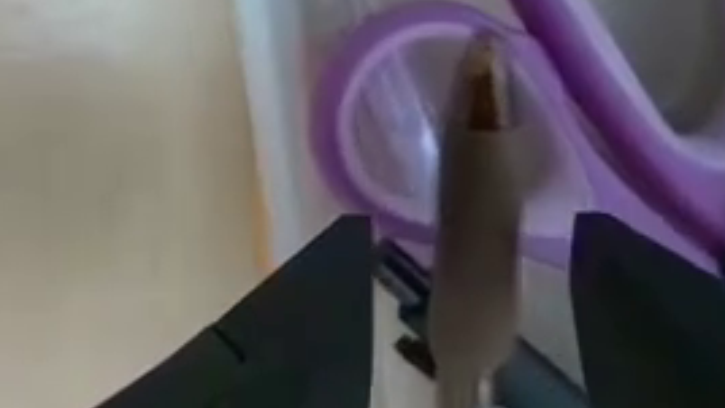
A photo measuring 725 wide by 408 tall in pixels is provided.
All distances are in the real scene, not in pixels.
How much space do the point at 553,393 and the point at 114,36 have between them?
87mm

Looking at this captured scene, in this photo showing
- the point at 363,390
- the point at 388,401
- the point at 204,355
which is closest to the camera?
the point at 204,355

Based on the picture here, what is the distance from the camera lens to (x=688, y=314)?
78 mm

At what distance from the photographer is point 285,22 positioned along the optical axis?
138 mm

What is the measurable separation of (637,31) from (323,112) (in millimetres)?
58

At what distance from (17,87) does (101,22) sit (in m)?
0.02

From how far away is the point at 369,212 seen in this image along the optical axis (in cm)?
12.2

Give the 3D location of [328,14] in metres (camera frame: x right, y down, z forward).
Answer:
(-0.005, -0.030, 0.138)

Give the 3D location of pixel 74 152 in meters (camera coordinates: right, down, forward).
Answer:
(-0.045, -0.008, 0.140)

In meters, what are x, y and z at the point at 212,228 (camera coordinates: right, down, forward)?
(-0.024, 0.004, 0.145)

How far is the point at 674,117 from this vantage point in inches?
5.72

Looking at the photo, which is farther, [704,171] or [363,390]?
[704,171]

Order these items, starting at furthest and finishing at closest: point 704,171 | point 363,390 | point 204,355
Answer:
point 704,171, point 363,390, point 204,355

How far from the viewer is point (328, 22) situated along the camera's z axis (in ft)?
0.46

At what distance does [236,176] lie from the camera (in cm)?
14.4

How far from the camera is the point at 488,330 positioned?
0.11 meters

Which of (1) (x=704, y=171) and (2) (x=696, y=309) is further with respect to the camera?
(1) (x=704, y=171)

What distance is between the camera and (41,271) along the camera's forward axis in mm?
145

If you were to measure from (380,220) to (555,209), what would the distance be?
25 mm

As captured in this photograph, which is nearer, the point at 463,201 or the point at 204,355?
the point at 204,355

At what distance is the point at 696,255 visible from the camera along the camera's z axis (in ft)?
0.45

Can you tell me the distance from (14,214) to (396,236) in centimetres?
6.2

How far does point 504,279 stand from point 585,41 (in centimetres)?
4.0
